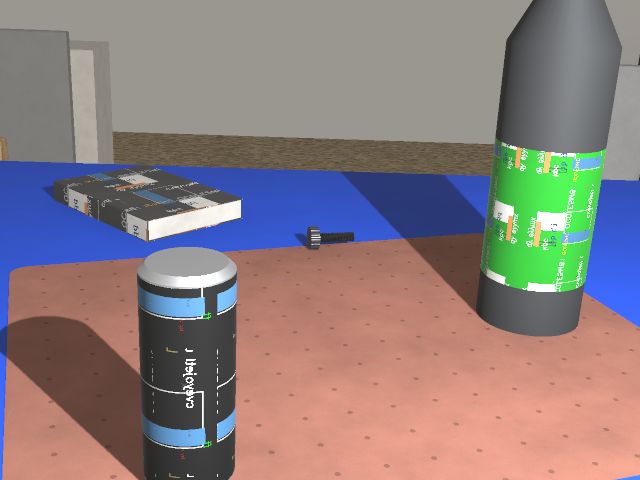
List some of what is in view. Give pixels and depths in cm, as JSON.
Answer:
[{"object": "can", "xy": [187, 363], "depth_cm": 43.7}]

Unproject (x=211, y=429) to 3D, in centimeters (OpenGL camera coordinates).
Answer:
(-5.9, -10.4, -45.6)

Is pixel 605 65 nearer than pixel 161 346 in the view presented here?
No

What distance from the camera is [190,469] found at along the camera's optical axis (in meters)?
0.46

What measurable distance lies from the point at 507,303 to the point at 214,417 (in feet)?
1.05

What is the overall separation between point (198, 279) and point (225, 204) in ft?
1.67

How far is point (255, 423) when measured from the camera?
0.55 metres

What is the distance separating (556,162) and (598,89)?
6.2 centimetres

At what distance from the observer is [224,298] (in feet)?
1.43

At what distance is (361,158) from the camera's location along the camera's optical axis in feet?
15.81

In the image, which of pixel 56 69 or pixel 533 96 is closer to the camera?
pixel 533 96

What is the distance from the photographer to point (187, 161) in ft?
15.04

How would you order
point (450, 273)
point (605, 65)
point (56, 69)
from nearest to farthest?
point (605, 65) < point (450, 273) < point (56, 69)

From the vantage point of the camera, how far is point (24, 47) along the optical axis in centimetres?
287.5

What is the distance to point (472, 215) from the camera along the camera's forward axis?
1.00 meters

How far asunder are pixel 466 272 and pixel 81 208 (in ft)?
1.44

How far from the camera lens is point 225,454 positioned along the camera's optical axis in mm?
470

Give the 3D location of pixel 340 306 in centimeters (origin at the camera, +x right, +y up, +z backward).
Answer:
(1.8, -5.8, -72.9)
